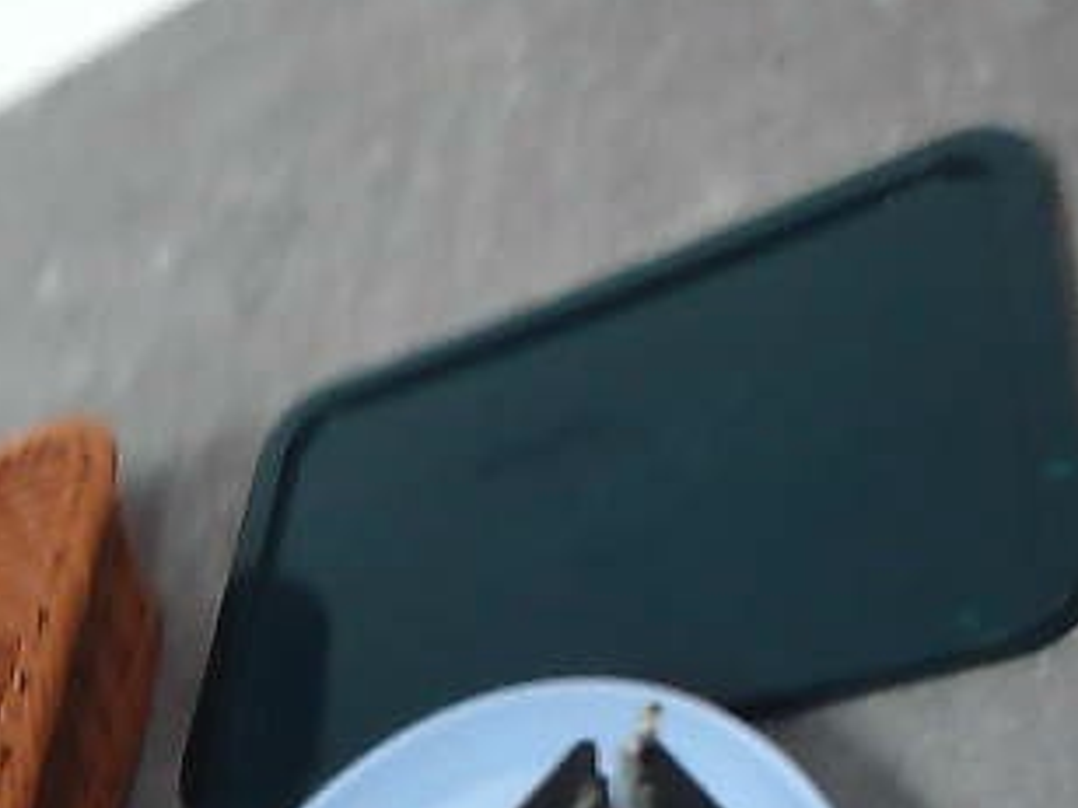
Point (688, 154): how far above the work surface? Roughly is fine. It's 0 centimeters up.
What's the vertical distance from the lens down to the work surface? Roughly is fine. It's 29 centimeters up.
